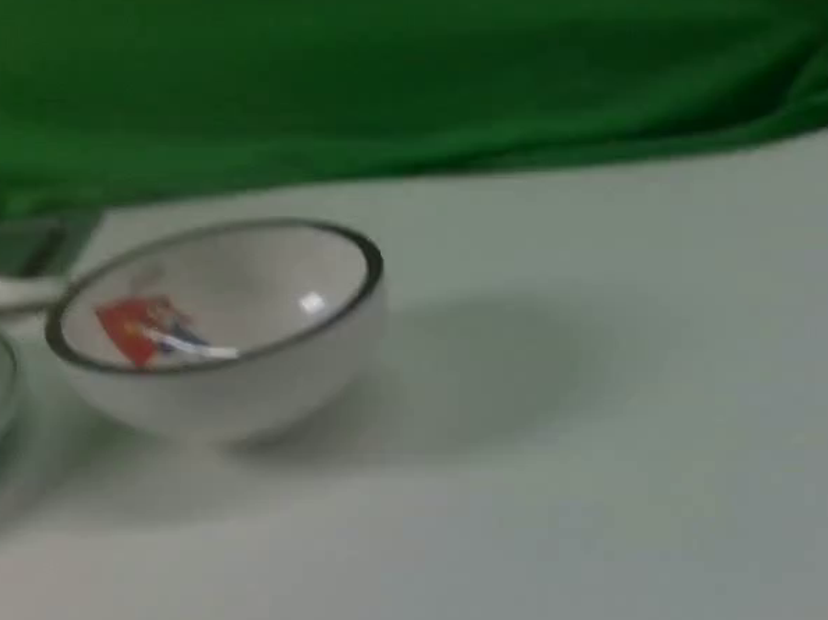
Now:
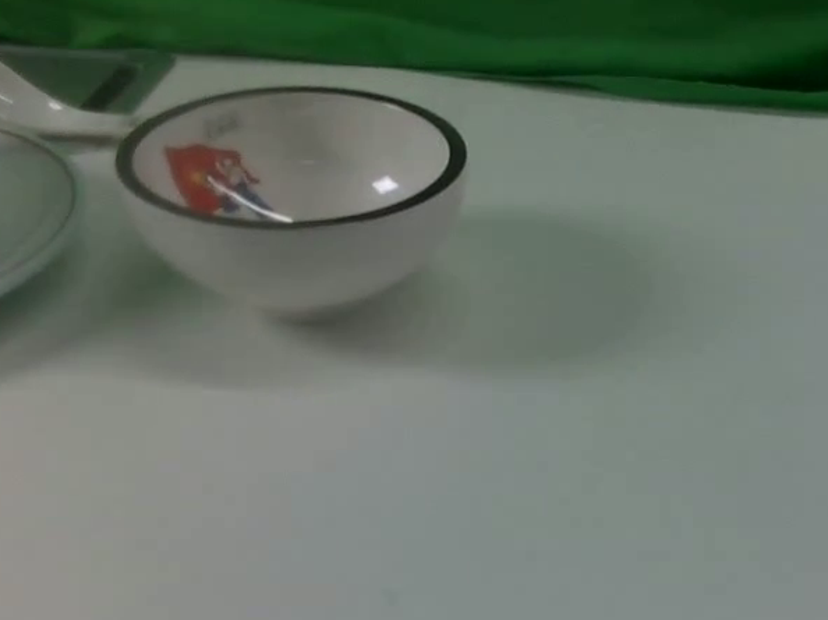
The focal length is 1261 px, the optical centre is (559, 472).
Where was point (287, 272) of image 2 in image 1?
[226, 404]
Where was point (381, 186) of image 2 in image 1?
[308, 303]
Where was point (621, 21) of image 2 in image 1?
[525, 98]
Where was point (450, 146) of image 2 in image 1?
[367, 258]
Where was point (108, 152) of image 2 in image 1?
[40, 322]
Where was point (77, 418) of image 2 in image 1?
[47, 583]
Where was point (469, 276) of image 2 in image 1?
[411, 372]
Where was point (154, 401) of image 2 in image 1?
[120, 552]
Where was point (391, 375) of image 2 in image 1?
[346, 483]
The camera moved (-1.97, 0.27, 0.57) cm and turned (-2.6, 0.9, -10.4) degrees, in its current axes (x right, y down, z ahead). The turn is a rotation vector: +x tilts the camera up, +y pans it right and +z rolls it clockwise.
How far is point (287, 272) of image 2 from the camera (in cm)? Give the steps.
In image 1: (226, 404)
Lens distortion: small
With the camera's turn undone = (226, 404) rotated by (2.6, -0.9, 10.4) degrees = (226, 285)
Parallax in x = 226 - 287 = -61 px
Pixels from centre = 226 - 559 = -333 px
Depth = (focal length · move right - pixels from centre · move ahead) / parallax = (1261 · (-1.97) - (-333) · 0.57) / (-61) = (-2484.17 - (-189.81)) / (-61) = -2294.36 / (-61) = 37.6 cm
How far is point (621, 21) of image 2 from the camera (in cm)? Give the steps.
In image 1: (525, 98)
Lens distortion: small
With the camera's turn undone = (525, 98) rotated by (2.6, -0.9, 10.4) degrees = (579, 33)
Parallax in x = 579 - 621 = -42 px
Pixels from centre = 579 - 559 = 20 px
Depth = (focal length · move right - pixels from centre · move ahead) / parallax = (1261 · (-1.97) - 20 · 0.57) / (-42) = (-2484.17 - 11.4) / (-42) = -2495.57 / (-42) = 59.4 cm
